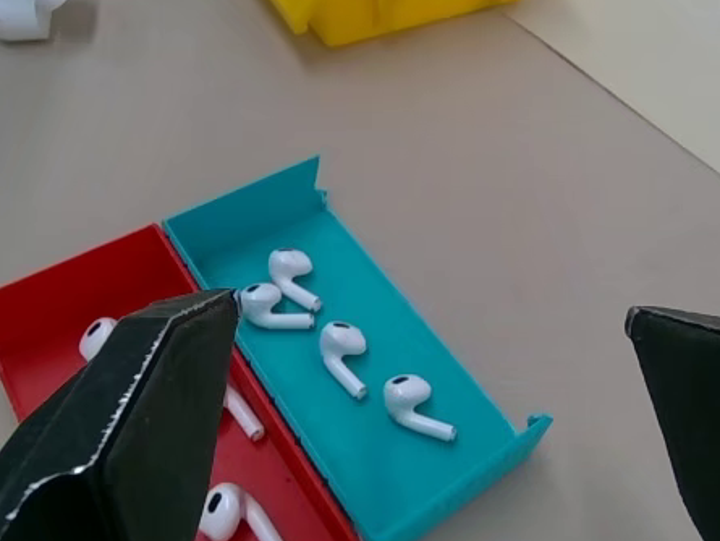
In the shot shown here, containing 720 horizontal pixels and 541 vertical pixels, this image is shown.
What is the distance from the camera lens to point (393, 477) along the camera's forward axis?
0.222 meters

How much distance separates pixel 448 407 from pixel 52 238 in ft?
0.590

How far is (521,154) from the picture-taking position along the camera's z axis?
0.327m

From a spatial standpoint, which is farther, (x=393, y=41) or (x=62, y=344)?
(x=393, y=41)

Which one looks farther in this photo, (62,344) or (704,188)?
(704,188)

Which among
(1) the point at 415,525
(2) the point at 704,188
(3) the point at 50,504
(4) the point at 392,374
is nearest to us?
(3) the point at 50,504

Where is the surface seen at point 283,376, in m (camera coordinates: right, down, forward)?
(-0.029, 0.041, 0.246)

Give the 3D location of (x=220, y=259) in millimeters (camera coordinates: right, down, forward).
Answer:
(-59, -4, 275)

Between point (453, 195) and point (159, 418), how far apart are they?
25.2cm

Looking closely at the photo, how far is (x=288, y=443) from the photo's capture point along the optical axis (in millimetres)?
206

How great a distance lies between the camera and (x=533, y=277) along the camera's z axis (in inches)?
10.91

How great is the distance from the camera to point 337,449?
0.751 feet

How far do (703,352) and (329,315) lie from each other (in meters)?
0.192

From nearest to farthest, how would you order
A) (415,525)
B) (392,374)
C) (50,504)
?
1. (50,504)
2. (415,525)
3. (392,374)

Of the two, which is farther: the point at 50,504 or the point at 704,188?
the point at 704,188

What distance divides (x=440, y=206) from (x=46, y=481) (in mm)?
257

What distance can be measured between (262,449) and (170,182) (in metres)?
0.139

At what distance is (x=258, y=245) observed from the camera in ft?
0.926

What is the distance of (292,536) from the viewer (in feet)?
0.671

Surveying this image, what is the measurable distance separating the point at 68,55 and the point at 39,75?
0.021 meters

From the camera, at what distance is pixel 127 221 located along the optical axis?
11.20 inches

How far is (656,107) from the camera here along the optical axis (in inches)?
13.97

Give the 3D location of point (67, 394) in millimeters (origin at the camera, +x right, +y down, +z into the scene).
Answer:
(-29, 13, 65)
